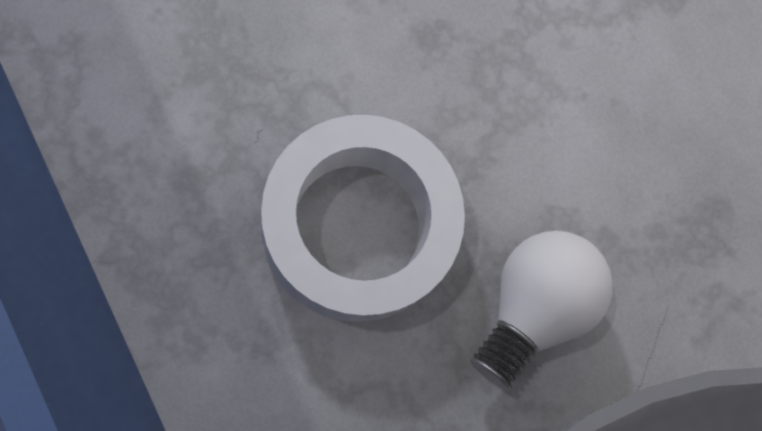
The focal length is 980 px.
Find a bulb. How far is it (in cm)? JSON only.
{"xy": [544, 302], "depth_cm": 22.5}
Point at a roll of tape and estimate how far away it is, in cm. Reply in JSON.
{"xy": [385, 156], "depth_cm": 23.7}
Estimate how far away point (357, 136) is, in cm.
23.3
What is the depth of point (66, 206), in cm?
24.0
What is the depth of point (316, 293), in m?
0.22
